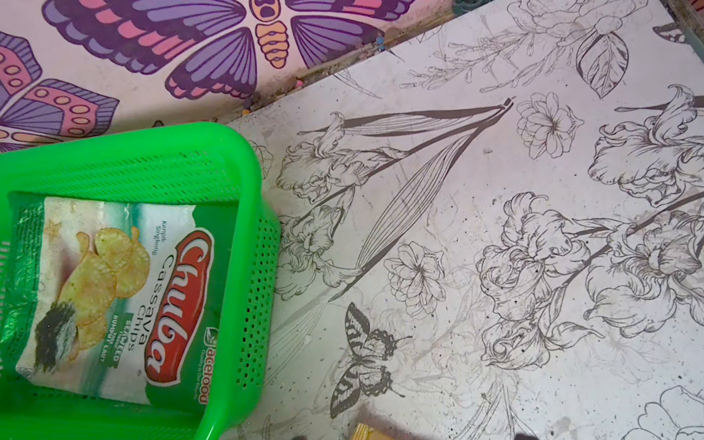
What depth would a depth sensor at the camera report for pixel (458, 381)?
[A] 465 mm
[B] 173 mm
[C] 283 mm
[D] 105 mm

[C]

What depth would a depth sensor at the camera report for pixel (23, 7)?
[A] 632 mm
[B] 392 mm

[B]

What depth would a depth sensor at the camera report for pixel (549, 8)?
[A] 728 mm
[B] 1471 mm
[C] 360 mm

[C]

What depth would a depth sensor at the camera report for pixel (417, 338)?
[A] 191 mm
[B] 118 mm
[C] 73 mm
[D] 307 mm

[D]

What depth would a depth sensor at the camera report for pixel (582, 266)?
[A] 153 mm
[B] 272 mm
[C] 482 mm
[D] 86 mm

[B]

What depth would a depth sensor at the camera report for pixel (239, 301)?
[A] 393 mm
[B] 281 mm

[B]

If I'm looking through this camera, how far away is pixel (522, 80)?
[A] 519 mm
[B] 347 mm

[B]

I'm wondering how far pixel (458, 381) is from pixel (239, 301).
[A] 177 mm
[B] 119 mm
[C] 80 mm
[D] 262 mm

[A]

